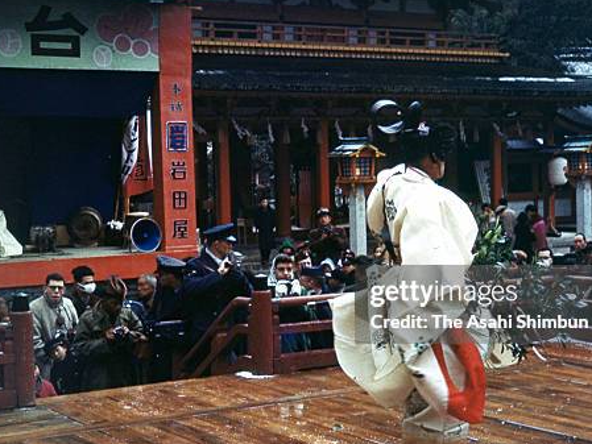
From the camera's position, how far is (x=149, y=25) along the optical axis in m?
12.5

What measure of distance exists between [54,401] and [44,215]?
729 centimetres

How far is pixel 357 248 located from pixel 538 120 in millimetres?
10128

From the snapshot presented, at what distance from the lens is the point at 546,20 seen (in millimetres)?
38048

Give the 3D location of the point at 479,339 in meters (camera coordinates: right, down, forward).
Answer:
(0.91, 0.58, 4.74)

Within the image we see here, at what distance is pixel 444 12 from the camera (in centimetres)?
2509

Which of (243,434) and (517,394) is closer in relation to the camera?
(243,434)

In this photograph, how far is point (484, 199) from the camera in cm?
2412

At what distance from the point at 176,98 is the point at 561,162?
507 inches

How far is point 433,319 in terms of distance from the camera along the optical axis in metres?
4.39

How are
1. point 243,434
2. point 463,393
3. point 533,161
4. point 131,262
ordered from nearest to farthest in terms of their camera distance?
point 463,393
point 243,434
point 131,262
point 533,161

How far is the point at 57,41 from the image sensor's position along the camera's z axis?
1197 cm

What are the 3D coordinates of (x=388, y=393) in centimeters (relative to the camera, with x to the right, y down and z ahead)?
(44, 83, 458)

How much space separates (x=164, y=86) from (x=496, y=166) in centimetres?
1290

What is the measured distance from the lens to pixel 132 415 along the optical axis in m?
6.67

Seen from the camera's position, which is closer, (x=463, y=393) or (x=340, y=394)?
(x=463, y=393)

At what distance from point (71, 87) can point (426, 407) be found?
909 cm

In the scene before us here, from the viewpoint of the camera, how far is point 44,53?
466 inches

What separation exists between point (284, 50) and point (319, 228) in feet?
27.0

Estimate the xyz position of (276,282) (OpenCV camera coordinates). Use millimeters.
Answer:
(-188, 576, 9004)

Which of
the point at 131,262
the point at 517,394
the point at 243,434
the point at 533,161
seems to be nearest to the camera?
the point at 243,434

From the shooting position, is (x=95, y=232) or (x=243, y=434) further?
(x=95, y=232)

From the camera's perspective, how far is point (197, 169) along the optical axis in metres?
21.3
